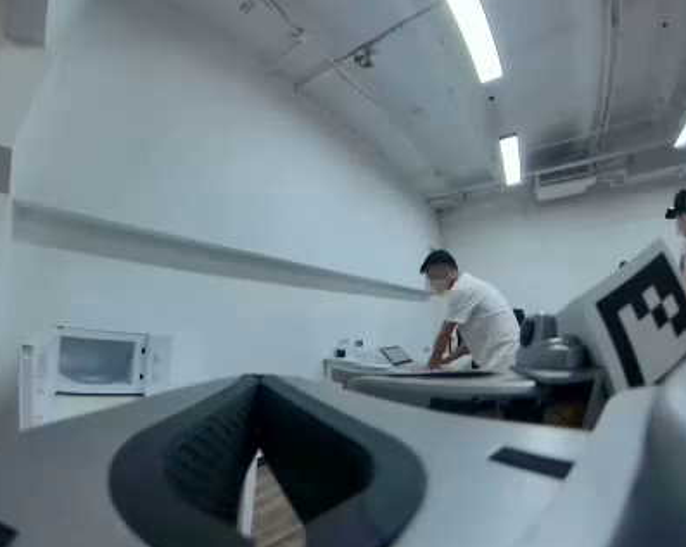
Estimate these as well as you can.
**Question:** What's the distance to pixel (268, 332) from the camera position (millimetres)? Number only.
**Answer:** 1772

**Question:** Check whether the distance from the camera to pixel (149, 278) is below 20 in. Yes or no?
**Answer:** No

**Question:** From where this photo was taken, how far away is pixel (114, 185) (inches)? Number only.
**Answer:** 32.0

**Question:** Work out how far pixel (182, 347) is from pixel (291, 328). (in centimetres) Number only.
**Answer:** 87.5

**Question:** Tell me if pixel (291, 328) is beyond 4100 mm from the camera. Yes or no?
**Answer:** No

